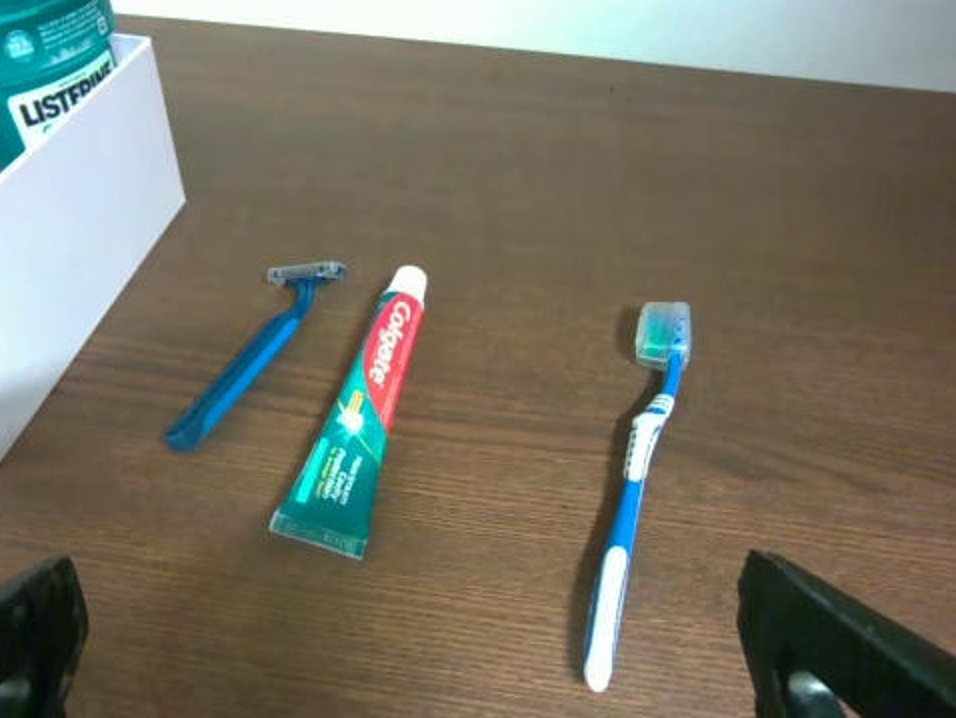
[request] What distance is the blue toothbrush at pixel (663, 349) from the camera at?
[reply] 30.1 cm
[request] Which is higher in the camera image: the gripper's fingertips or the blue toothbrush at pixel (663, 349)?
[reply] The blue toothbrush at pixel (663, 349)
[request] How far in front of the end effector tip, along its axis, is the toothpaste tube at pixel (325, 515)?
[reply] 12.0 cm
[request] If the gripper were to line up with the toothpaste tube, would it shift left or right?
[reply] Left
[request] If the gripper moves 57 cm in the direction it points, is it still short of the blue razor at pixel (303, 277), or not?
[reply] No
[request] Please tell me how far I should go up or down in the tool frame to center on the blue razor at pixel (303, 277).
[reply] 3.1 cm down
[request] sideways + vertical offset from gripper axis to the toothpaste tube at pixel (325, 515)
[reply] 2.7 cm to the left, 8.0 cm down
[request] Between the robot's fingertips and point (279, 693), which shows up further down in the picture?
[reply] Point (279, 693)
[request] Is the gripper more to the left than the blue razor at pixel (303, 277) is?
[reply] No
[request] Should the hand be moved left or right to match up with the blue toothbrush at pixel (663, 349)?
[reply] Right
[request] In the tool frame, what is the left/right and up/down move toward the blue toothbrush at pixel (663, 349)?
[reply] 12.3 cm to the right, 5.1 cm down
